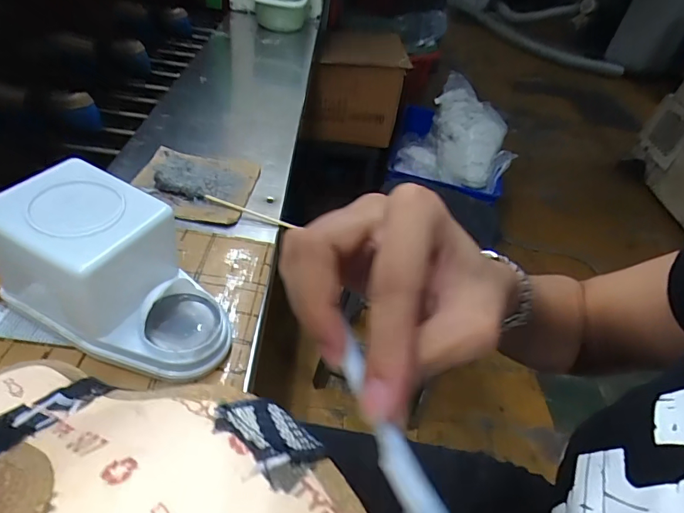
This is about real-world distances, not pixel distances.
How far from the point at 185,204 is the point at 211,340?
0.782 ft

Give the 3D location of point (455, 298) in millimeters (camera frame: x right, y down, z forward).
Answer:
(47, 17, 181)

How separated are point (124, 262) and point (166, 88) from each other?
700mm

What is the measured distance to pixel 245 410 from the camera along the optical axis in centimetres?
14.7

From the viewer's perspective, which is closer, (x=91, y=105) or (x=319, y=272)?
(x=319, y=272)

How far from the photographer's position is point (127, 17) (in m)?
0.99

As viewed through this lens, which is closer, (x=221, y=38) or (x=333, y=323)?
(x=333, y=323)

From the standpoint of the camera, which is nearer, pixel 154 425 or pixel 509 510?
pixel 154 425

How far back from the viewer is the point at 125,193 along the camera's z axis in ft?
1.13

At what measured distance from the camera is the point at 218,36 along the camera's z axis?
3.412ft

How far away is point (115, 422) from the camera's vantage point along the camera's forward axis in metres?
0.15

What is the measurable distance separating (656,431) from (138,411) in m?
0.23

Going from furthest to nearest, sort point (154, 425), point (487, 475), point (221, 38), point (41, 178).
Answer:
point (221, 38) → point (487, 475) → point (41, 178) → point (154, 425)

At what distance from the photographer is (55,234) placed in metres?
0.30

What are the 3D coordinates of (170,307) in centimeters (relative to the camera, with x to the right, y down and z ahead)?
(-14.9, 4.4, 37.1)

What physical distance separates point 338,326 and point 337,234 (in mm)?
35

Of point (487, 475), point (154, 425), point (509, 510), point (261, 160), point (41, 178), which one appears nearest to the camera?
point (154, 425)

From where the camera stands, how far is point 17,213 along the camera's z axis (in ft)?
0.98

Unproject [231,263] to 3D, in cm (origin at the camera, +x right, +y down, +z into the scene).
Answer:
(-11.8, 0.7, 46.0)

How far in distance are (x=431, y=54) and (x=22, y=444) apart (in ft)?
7.74

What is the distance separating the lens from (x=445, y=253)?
185mm

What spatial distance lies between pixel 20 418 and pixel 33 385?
30 mm

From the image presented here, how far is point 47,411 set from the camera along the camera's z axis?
7.18 inches
